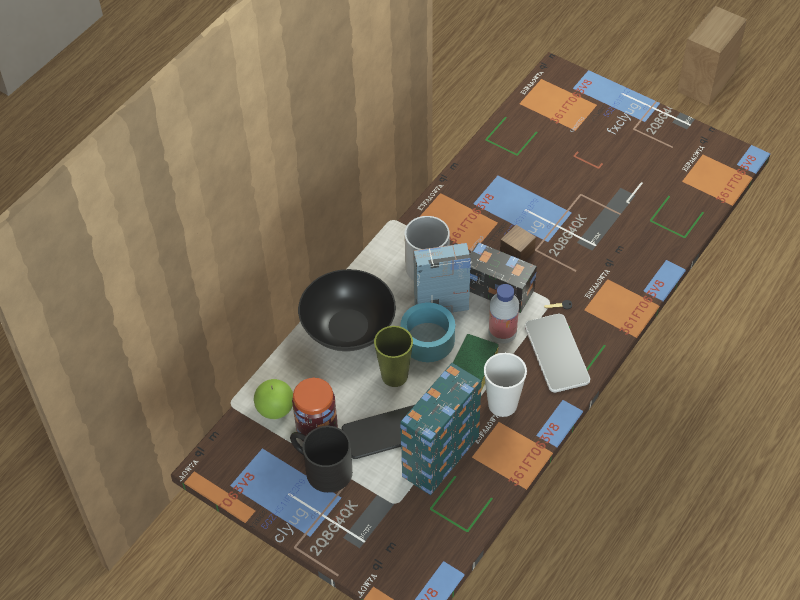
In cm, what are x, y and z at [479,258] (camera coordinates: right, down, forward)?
(14.6, -7.6, 263.2)

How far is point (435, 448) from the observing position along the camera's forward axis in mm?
2322

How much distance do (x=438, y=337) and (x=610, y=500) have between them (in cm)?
82.2

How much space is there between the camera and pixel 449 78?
4.018m

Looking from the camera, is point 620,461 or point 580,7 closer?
point 620,461

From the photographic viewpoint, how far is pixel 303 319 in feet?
8.511

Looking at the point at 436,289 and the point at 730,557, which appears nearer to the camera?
the point at 436,289

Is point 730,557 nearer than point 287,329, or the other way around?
point 730,557

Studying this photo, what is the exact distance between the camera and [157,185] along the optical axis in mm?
2581

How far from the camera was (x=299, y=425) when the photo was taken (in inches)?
96.43

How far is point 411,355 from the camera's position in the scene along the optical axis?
2589mm

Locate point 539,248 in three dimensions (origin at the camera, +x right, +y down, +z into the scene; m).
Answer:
(0.266, -0.098, 2.739)

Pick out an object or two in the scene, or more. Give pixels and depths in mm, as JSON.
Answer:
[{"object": "phone", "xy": [375, 433], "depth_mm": 2493}]

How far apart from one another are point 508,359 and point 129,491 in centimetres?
100.1

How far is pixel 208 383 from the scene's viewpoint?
3127mm

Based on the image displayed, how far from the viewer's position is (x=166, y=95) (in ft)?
8.108

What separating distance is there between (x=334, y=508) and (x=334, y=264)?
1072 millimetres

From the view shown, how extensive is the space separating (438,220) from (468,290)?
149 mm
